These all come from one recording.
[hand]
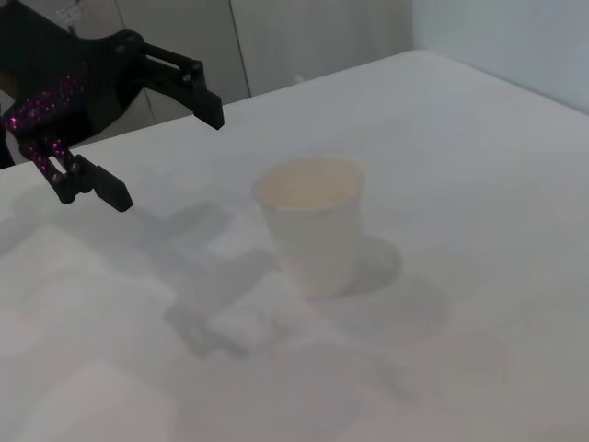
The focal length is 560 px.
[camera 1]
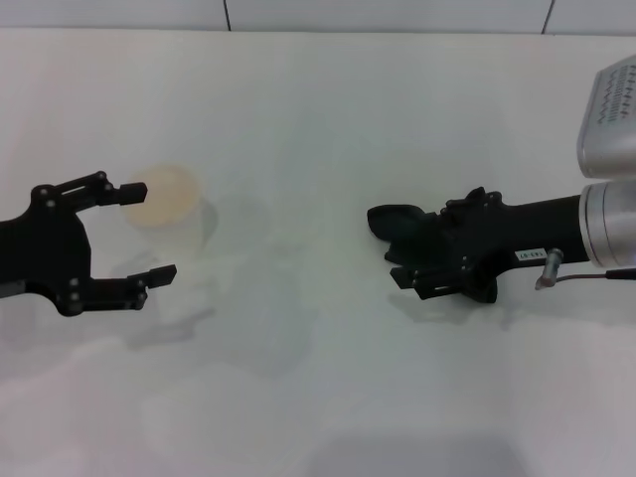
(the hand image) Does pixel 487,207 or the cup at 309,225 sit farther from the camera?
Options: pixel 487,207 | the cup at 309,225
pixel 487,207
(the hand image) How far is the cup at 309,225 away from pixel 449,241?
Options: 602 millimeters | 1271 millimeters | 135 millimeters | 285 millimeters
135 millimeters
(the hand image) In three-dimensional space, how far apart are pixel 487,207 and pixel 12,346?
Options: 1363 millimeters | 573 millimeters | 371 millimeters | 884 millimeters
371 millimeters
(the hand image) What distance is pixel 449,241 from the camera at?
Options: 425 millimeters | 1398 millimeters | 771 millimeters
425 millimeters
